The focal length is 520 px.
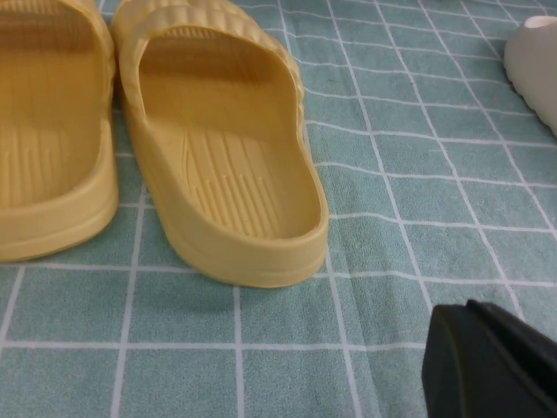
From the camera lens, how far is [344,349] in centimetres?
23.2

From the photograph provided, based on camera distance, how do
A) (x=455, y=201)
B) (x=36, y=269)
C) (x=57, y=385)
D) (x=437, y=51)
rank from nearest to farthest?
1. (x=57, y=385)
2. (x=36, y=269)
3. (x=455, y=201)
4. (x=437, y=51)

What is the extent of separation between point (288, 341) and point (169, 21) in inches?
6.65

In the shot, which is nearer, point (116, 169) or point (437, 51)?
point (116, 169)

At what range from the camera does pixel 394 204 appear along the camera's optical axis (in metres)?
0.306

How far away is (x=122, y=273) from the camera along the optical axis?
0.237m

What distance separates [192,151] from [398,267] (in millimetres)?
124

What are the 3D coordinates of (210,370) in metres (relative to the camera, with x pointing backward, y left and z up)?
(-0.213, 0.028, -0.066)

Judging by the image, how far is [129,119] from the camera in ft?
0.929

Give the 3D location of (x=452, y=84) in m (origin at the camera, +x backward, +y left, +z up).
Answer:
(-0.417, -0.136, 0.097)

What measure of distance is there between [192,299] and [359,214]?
10.9 cm

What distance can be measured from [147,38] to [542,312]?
0.797ft

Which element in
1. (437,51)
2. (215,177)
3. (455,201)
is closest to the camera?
(215,177)

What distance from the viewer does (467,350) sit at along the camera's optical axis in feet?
0.318

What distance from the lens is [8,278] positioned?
0.734 feet

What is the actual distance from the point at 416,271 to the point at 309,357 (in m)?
0.082

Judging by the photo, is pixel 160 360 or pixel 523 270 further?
pixel 523 270

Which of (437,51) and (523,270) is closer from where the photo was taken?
(523,270)

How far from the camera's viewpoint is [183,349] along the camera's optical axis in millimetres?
217

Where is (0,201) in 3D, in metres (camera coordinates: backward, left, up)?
(-0.235, 0.126, 0.004)

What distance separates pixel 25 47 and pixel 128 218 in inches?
5.66

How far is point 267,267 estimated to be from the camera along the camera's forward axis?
0.743 ft

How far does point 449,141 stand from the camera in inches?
14.23
